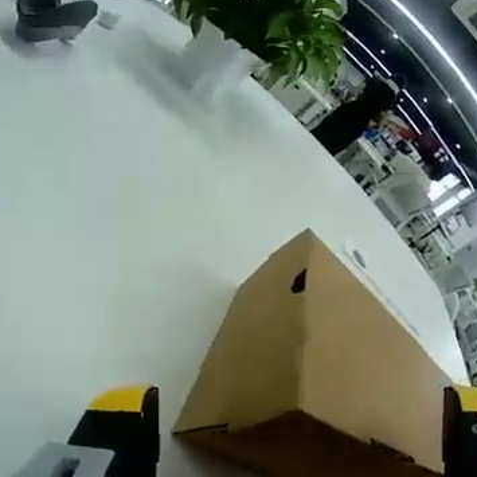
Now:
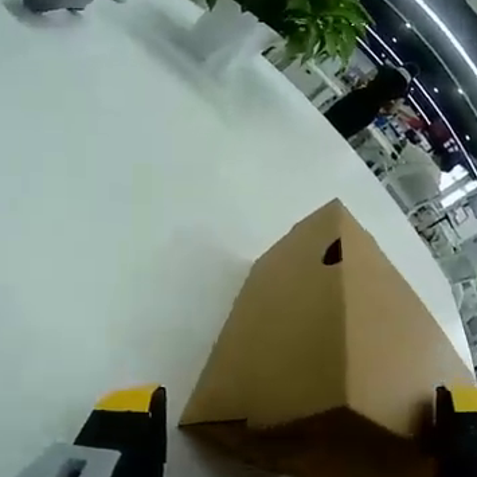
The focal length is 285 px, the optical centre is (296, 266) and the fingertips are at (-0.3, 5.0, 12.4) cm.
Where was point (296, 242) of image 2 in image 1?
[271, 271]
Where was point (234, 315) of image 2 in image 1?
[220, 336]
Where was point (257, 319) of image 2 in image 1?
[236, 339]
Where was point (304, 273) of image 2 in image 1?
[276, 300]
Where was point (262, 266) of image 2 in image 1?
[244, 292]
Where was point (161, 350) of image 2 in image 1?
[153, 366]
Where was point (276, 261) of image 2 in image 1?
[254, 288]
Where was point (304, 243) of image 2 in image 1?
[277, 272]
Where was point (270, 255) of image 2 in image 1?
[251, 282]
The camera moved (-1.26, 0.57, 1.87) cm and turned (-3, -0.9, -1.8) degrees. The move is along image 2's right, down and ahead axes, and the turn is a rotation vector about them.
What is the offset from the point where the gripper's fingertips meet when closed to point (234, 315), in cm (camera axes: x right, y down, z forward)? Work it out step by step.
In image 1: (220, 336)
Lens distortion: too large to triangulate
Depth ≈ 18.1 cm
Right of the camera = (x - centre x) · depth / focal length = (234 - 296) · 18.1 / 285 = -3.9 cm
Down from the camera = (y - centre y) · depth / focal length = (315 - 266) · 18.1 / 285 = 3.1 cm
From the fingertips = (right, down, depth) - fingertips = (-3.9, 3.1, 18.1) - (-0.3, 5.0, 12.4) = (-3.6, -1.9, 5.7) cm
Would the fingertips close on that exact spot? no
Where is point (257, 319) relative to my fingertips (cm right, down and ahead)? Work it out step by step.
In image 1: (236, 339)
Lens distortion: small
Corrected for the turn = (236, 339) rotated by (3, 0.9, 1.8) degrees = (239, 321)
Disparity in x = 239 - 257 = -18 px
Pixels from centre = 239 - 296 = -57 px
Depth = (focal length · move right - pixels from centre · move ahead) / disparity = (285 · (-1.26) - (-57) · 1.87) / (-18) = (-359.1 - (-106.59)) / (-18) = -252.51 / (-18) = 14.0 cm
Right of the camera = (x - centre x) · depth / focal length = (257 - 296) · 14.0 / 285 = -1.9 cm
Down from the camera = (y - centre y) · depth / focal length = (319 - 266) · 14.0 / 285 = 2.6 cm
From the fingertips = (right, down, depth) - fingertips = (-1.9, 2.6, 14.0) - (-0.3, 5.0, 12.4) = (-1.6, -2.4, 1.6) cm
Would the fingertips close on that exact spot? no
